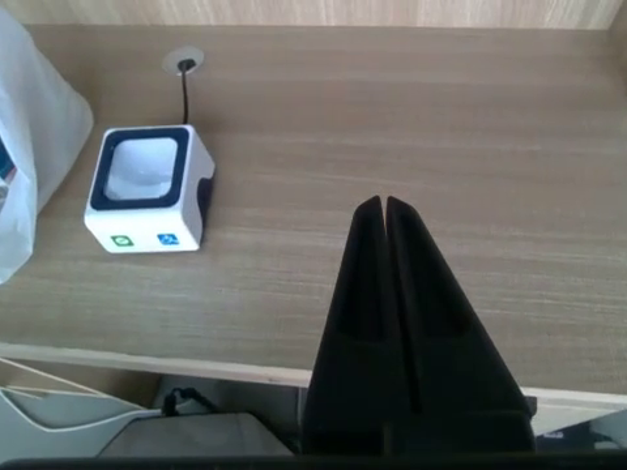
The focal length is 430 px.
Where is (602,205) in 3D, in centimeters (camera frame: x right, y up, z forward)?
(30.0, 3.1, 42.0)

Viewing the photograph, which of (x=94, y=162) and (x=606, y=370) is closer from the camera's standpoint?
(x=606, y=370)

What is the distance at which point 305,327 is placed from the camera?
39.1cm

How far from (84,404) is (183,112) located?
89.8 cm

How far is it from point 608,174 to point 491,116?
5.60 inches

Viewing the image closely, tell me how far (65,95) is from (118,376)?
2.206 feet

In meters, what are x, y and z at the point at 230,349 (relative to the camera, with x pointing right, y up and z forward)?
(-0.073, -0.101, 0.388)

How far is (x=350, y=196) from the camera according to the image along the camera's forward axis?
1.504 ft

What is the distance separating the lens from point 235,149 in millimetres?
512

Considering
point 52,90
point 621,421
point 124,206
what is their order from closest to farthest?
point 124,206 → point 52,90 → point 621,421

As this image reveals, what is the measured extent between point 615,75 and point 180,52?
0.58 metres

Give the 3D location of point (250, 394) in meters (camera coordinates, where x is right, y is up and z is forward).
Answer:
(-0.150, -0.385, 1.046)

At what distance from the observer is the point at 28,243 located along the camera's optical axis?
1.390 ft

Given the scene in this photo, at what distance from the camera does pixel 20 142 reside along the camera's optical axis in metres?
0.43

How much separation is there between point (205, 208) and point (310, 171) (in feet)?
0.39

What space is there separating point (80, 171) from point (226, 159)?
17.3 cm

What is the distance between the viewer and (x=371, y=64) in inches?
22.34

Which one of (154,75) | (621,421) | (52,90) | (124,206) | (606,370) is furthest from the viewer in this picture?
(621,421)

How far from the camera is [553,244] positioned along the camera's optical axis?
40.4cm

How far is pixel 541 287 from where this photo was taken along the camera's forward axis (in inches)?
15.11

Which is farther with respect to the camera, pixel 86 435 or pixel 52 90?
pixel 86 435

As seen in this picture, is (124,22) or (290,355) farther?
(124,22)

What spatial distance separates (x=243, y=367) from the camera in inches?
15.04
